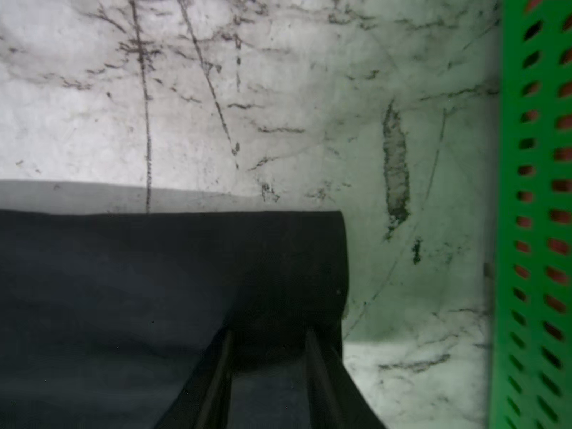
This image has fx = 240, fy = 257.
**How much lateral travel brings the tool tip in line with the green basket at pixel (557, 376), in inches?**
Right: 3.3 inches.

